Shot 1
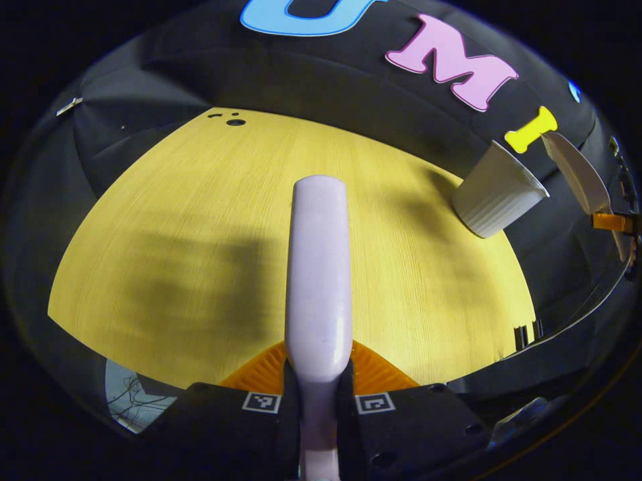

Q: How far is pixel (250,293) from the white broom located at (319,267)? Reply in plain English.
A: As the crow flies, pixel (250,293) to the white broom located at (319,267) is 0.141 m.
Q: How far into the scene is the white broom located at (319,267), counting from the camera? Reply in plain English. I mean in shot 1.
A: In camera coordinates, the white broom located at (319,267) has a depth of 0.116 m.
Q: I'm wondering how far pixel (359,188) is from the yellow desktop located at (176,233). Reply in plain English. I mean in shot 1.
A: As the crow flies, the yellow desktop located at (176,233) to pixel (359,188) is 0.336 m.
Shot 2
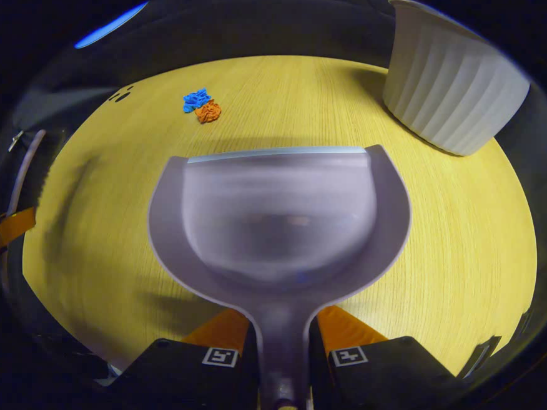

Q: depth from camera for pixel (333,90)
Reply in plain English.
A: The depth of pixel (333,90) is 0.256 m.
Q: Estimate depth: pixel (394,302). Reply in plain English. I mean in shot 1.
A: The camera is separated from pixel (394,302) by 0.270 m.
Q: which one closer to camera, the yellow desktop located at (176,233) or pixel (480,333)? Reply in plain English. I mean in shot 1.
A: Between the yellow desktop located at (176,233) and pixel (480,333), the one that comes first in depth is the yellow desktop located at (176,233).
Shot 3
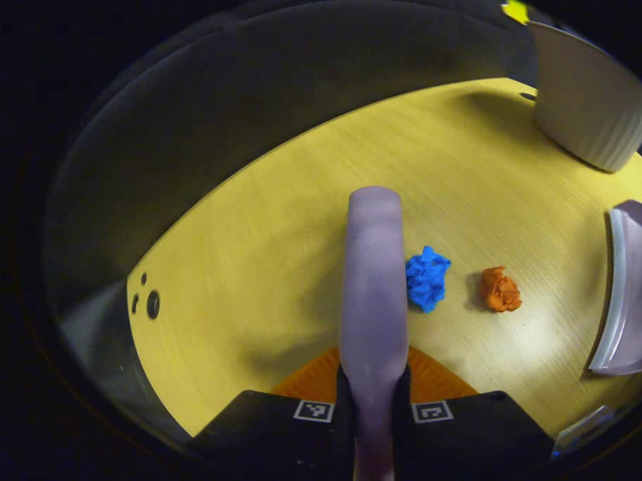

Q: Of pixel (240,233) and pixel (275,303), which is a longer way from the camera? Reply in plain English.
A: Of pixel (240,233) and pixel (275,303), the one sitting further away is pixel (240,233).
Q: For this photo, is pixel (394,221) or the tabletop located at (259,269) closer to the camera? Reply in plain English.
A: Weighing pixel (394,221) against the tabletop located at (259,269) for camera distance, the nearer is pixel (394,221).
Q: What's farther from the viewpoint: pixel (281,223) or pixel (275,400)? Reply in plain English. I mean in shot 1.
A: Between pixel (281,223) and pixel (275,400), the object deeper in the scene is pixel (281,223).
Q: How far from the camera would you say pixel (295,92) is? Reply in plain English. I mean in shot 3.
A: Pixel (295,92) lies at roughly 0.244 m from the camera.
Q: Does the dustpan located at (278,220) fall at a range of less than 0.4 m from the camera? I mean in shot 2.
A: Yes.
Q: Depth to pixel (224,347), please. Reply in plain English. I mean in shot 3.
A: Pixel (224,347) appears at a camera distance of 0.199 m.
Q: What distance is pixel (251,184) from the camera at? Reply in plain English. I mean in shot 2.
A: The depth of pixel (251,184) is 0.175 m.
